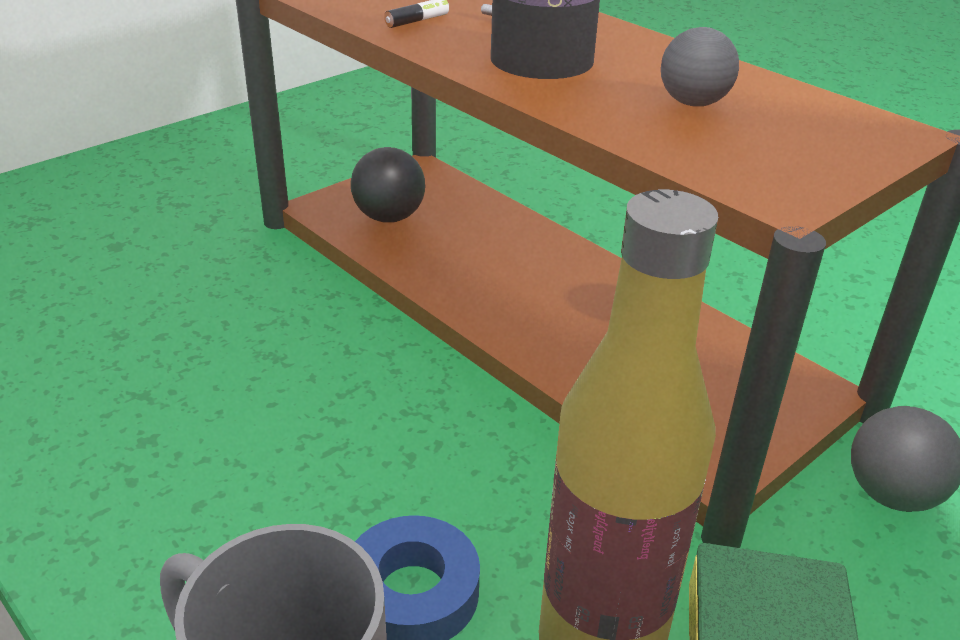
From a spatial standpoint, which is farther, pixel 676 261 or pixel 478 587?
pixel 478 587

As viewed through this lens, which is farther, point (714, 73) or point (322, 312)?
point (322, 312)

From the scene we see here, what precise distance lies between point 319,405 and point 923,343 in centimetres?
40.9

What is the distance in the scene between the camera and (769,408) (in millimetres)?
429

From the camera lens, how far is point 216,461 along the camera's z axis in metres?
0.534

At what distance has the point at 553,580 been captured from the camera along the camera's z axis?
15.91 inches

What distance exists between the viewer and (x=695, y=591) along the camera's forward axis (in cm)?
44.3

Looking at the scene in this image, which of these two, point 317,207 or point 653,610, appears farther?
point 317,207

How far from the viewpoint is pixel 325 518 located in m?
0.502

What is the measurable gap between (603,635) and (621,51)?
13.26 inches

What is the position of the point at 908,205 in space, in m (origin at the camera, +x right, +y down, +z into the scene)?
(0.365, -0.098, 0.801)

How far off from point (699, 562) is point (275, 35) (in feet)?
2.290

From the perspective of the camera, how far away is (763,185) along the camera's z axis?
426mm

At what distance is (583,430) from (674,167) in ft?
0.500

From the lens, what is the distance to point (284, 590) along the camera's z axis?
0.377 m

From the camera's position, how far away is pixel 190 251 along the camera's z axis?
28.09 inches

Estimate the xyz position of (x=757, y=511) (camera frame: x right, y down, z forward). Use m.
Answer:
(0.152, 0.105, 0.514)

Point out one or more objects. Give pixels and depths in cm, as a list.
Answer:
- battery (416, 13): 58.6 cm
